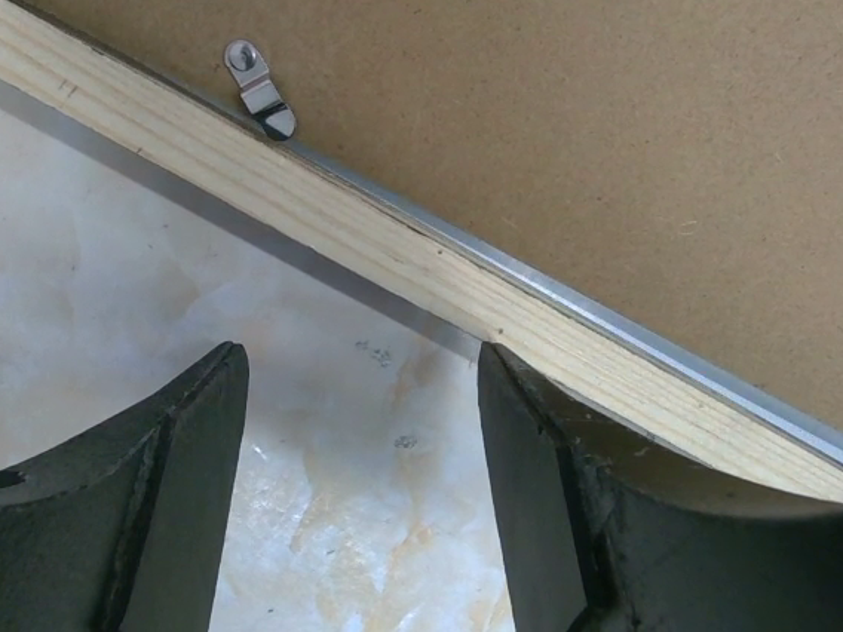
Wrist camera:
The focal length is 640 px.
Q: What is the distance that the fingertips are from the brown backing board at (662, 97)?
A: 10.0 cm in a straight line.
Q: Moving forward 7 cm along where it's aimed, does the hand stay short of the small metal clip at (269, 109)? Yes or no?
A: No
Q: Verify: TCP axis passes within 1.8 cm of the small metal clip at (269, 109). Yes or no?
A: No
